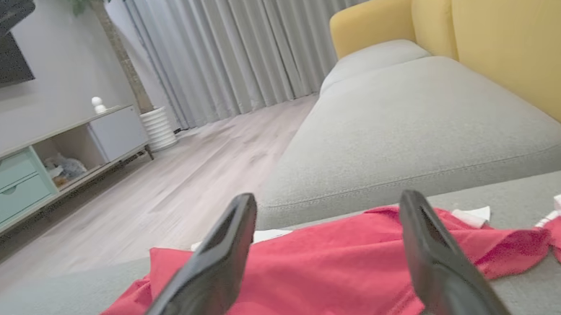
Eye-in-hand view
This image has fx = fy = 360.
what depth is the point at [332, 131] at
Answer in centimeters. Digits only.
77.9
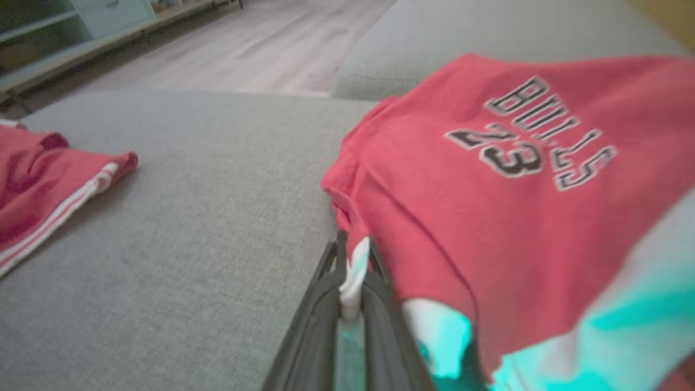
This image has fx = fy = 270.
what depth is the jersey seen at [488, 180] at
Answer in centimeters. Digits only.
10.1
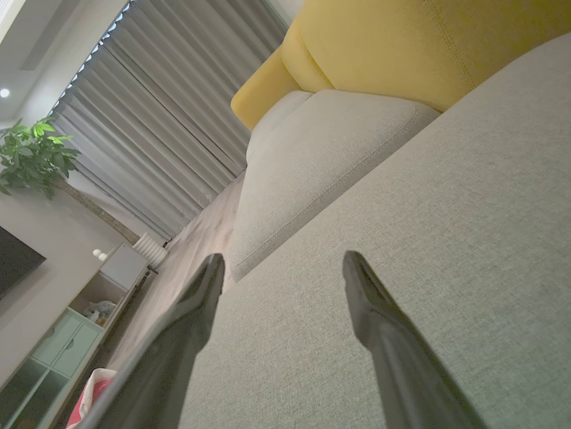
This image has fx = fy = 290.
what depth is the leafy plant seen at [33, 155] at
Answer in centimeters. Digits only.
272.8
